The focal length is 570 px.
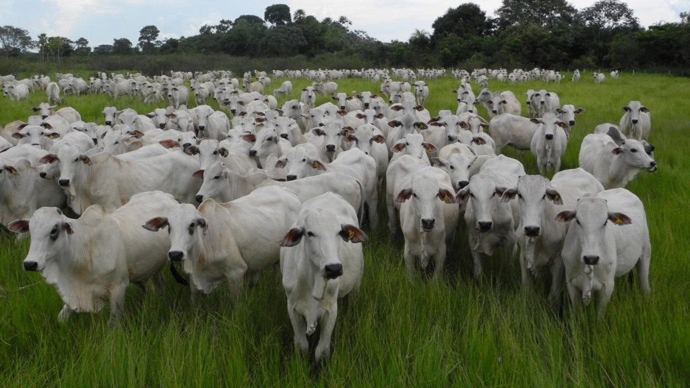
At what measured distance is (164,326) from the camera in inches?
191

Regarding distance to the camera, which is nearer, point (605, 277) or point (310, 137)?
point (605, 277)

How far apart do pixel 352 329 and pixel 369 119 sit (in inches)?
335

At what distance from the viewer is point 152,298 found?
17.6 ft

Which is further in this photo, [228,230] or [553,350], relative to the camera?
[228,230]

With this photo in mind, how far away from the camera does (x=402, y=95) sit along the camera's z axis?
804 inches

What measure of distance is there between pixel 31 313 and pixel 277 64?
4375cm

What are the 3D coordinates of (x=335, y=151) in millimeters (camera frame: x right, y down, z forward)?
(-168, -735, 9789)

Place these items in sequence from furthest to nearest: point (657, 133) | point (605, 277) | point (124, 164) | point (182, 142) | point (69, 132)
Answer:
point (657, 133) → point (69, 132) → point (182, 142) → point (124, 164) → point (605, 277)

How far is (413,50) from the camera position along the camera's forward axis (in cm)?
5672

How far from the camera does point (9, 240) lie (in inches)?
283

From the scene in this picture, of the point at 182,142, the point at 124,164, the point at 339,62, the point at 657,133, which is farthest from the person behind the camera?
the point at 339,62

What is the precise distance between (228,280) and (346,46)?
212ft

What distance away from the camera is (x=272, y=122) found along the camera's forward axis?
11539 mm

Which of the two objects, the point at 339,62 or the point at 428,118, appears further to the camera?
the point at 339,62

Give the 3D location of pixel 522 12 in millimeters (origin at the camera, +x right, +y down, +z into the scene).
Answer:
(20495, -20962, 65812)

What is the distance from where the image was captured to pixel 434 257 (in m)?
6.54

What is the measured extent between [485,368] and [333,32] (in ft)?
245

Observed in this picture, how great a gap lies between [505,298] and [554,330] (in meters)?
0.93

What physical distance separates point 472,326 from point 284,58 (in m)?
49.1

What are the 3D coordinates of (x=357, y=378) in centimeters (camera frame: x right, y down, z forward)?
(9, 130, 401)

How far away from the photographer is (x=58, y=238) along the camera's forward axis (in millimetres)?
4859

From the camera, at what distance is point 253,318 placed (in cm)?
498
